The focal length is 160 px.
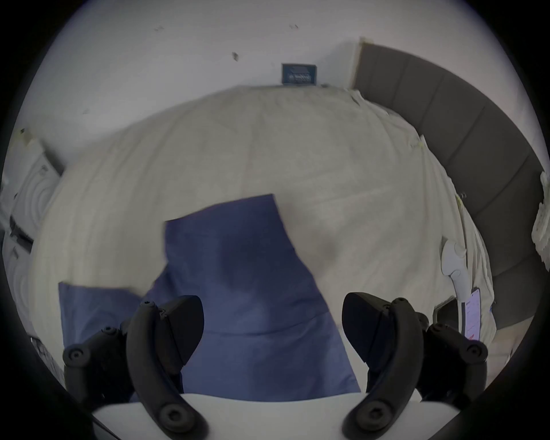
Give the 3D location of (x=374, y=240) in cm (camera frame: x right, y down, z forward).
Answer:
(13.8, 2.8, 19.9)

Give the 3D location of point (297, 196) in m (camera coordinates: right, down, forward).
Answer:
(0.033, -0.034, 0.234)

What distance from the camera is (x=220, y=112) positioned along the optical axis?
0.384 metres

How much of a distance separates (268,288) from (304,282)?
0.042 metres

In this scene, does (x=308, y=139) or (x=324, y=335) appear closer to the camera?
(x=324, y=335)

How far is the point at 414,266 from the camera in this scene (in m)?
0.177

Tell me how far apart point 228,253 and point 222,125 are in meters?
0.318

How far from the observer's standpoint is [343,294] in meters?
0.172

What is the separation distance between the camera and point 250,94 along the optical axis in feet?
1.499

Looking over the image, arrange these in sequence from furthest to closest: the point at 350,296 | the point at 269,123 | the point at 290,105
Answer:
the point at 290,105 > the point at 269,123 > the point at 350,296

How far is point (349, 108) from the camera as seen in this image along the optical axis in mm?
385

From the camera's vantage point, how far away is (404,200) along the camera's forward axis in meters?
0.225

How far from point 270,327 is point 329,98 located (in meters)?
0.625

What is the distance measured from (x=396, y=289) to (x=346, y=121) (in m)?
0.386

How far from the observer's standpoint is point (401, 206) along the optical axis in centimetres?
22.0

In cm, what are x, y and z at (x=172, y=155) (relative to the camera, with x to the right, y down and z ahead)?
(-22.5, -14.2, 29.4)

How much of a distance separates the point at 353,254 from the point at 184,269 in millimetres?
217

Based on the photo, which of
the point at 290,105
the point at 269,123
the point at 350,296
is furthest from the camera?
the point at 290,105

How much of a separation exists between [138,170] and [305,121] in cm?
41.2

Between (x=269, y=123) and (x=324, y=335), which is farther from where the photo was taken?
(x=269, y=123)

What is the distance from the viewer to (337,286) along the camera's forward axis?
0.177 metres

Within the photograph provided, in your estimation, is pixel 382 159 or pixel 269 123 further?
pixel 269 123

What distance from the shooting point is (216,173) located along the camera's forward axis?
26.0 centimetres
